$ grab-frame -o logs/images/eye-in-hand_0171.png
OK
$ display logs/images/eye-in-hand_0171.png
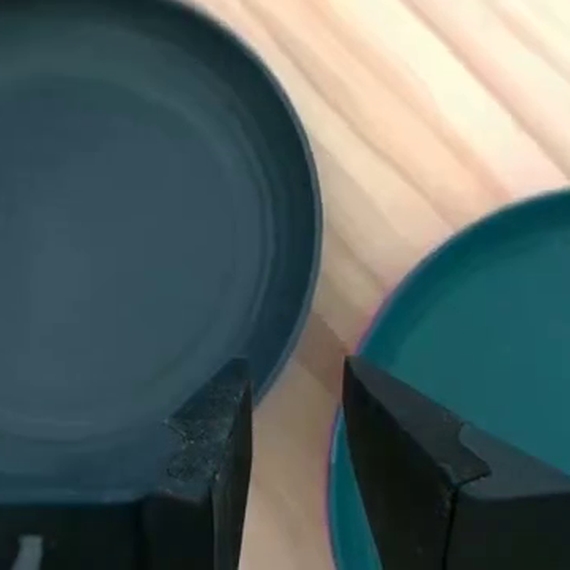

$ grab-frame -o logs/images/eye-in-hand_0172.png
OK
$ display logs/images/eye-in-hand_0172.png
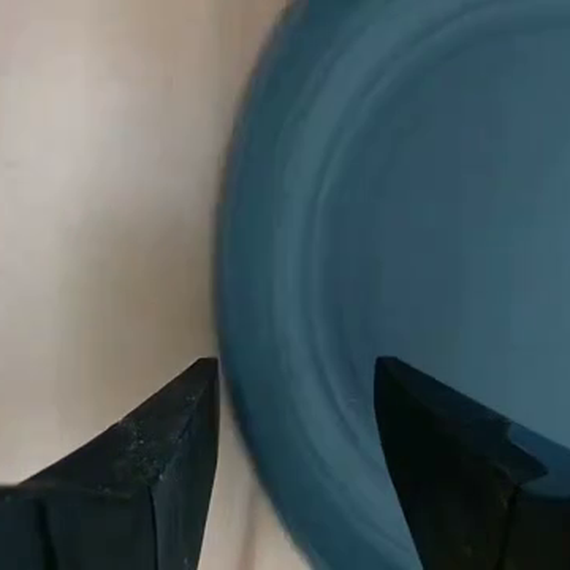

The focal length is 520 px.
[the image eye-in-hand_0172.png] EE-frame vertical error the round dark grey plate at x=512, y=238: Up: 2.0 cm.
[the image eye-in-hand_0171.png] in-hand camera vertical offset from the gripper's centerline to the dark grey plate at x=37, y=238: Up: 0.4 cm.
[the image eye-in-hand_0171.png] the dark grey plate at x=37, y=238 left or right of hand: Left.
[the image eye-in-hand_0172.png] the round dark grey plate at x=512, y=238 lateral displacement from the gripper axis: Right: 5.9 cm.
